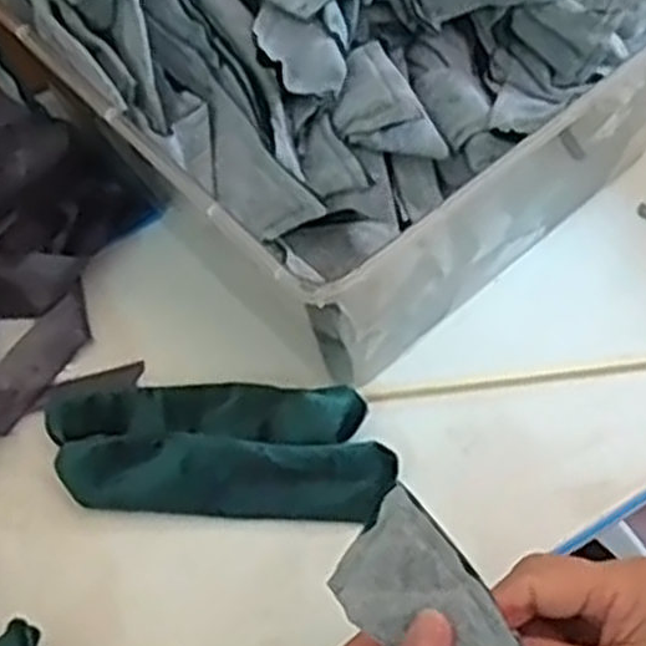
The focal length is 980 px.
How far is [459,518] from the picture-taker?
1.634 feet

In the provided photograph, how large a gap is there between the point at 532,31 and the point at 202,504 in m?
0.30

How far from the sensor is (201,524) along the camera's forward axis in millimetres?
499

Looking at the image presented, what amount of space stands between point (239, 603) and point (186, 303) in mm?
186

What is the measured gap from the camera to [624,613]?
0.36 metres

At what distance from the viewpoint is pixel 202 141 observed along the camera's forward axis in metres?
0.49

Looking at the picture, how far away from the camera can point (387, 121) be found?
475 mm

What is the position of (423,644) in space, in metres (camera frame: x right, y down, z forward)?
(0.037, 0.117, 0.357)

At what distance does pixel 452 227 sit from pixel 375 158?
0.168 feet

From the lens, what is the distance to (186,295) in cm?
58.7

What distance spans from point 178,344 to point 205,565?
0.444 ft

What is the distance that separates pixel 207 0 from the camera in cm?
50.3

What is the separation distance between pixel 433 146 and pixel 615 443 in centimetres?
17.6

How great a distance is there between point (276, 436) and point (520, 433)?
12.6 centimetres

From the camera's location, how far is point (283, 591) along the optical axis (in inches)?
18.84

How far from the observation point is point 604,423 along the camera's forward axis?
498 mm

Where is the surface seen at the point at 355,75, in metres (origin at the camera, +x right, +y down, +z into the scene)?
(0.016, -0.124, 0.490)

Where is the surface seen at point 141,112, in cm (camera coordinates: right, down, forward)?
(-9.0, -10.4, 48.9)
